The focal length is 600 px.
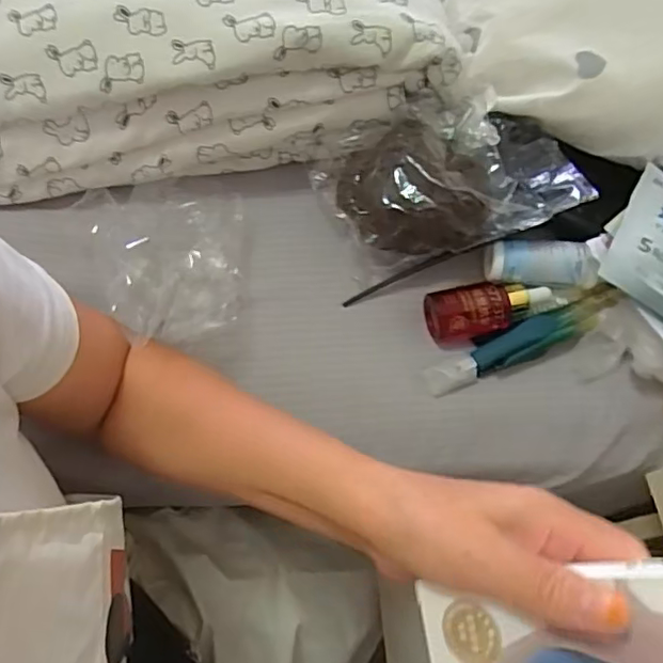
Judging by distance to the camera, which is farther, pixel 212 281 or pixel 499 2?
pixel 499 2

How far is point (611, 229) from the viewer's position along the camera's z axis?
424 millimetres

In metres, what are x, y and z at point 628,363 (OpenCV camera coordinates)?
(0.209, 0.021, 0.448)

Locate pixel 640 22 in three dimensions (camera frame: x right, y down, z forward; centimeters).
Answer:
(21.6, -21.9, 42.5)

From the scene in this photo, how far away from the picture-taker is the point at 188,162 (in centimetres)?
43.7

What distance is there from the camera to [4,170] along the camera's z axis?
0.411 meters

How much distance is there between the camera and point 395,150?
414 millimetres

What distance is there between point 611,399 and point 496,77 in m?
0.252

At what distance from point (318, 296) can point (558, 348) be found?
0.580ft

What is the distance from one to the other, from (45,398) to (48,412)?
1.0 cm

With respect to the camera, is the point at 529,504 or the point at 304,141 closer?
the point at 529,504

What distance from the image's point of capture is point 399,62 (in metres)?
0.406

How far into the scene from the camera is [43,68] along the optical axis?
0.371m

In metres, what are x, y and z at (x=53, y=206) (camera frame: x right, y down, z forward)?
(-0.222, -0.100, 0.450)

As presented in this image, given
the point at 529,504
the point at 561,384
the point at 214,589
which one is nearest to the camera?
the point at 529,504

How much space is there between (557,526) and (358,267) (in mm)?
236

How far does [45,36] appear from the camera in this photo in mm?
367

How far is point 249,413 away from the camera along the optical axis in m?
0.337

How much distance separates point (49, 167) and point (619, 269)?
402 mm

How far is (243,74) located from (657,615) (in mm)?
363

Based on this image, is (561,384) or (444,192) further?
(561,384)

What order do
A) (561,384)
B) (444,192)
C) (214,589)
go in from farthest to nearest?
(214,589) > (561,384) > (444,192)

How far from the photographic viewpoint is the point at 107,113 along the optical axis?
398 mm
